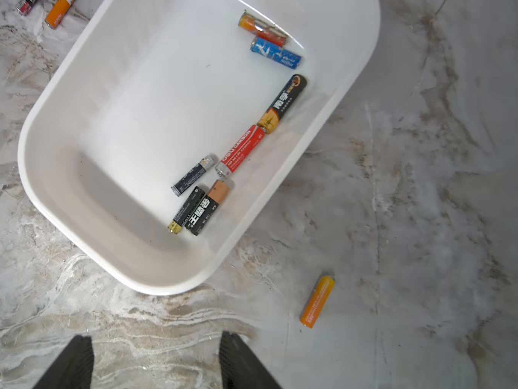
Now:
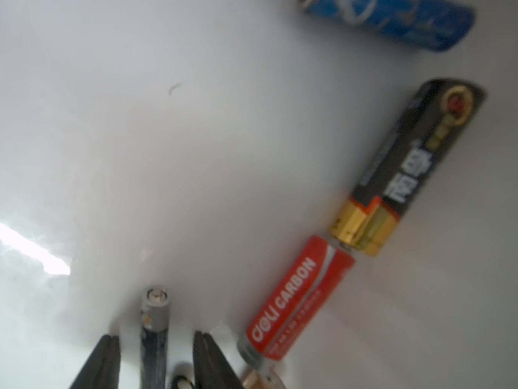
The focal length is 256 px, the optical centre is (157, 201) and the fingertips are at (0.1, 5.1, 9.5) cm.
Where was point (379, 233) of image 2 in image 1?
[272, 120]
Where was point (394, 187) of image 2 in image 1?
[276, 104]
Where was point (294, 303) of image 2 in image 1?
[240, 145]
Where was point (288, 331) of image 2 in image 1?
[237, 157]
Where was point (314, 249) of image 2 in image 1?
[251, 127]
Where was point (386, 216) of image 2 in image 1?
[274, 114]
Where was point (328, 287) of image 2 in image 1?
[254, 140]
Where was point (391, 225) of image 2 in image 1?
[275, 117]
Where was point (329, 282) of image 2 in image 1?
[255, 138]
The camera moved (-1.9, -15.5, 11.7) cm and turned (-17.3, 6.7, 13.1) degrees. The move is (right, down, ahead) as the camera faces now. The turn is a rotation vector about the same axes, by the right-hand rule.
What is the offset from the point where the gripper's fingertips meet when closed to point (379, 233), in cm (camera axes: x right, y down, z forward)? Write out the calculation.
In image 1: (272, 120)
Lens distortion: small
Corrected for the turn = (272, 120) rotated by (17.3, -6.7, -13.1) degrees = (221, 4)
Parallax in y = 4 − 233 = -229 px
Pixels from centre = 4 − 201 = -197 px
Depth = (focal length × move down − pixels from centre × move ahead) / parallax = (256 × (-15.5) − (-197) × 11.7) / (-229) = (-3968 − (-2304.9)) / (-229) = -1663.1 / (-229) = 7.3 cm
Right of the camera = (x − centre x) × depth / focal length = (379 − 157) × 7.3 / 256 = 6.3 cm
Down from the camera = (y − centre y) × depth / focal length = (233 − 201) × 7.3 / 256 = 0.9 cm
From the fingertips = (right, down, depth) − fingertips = (6.3, 0.9, 7.3) − (0.1, 5.1, 9.5) = (6.2, -4.2, -2.2) cm
Between the fingers? no
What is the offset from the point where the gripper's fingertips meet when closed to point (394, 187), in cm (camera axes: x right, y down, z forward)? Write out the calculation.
In image 1: (276, 104)
Lens distortion: small, but non-square pixels can throw off triangulation
Depth by eye ≈ 7.6 cm
Right of the camera = (x − centre x) × depth / focal length = (394 − 157) × 7.6 / 256 = 7.0 cm
Down from the camera = (y − centre y) × depth / focal length = (187 − 201) × 7.6 / 256 = -0.4 cm
From the fingertips = (right, down, depth) − fingertips = (7.0, -0.4, 7.6) − (0.1, 5.1, 9.5) = (6.9, -5.5, -1.9) cm
Between the fingers? no
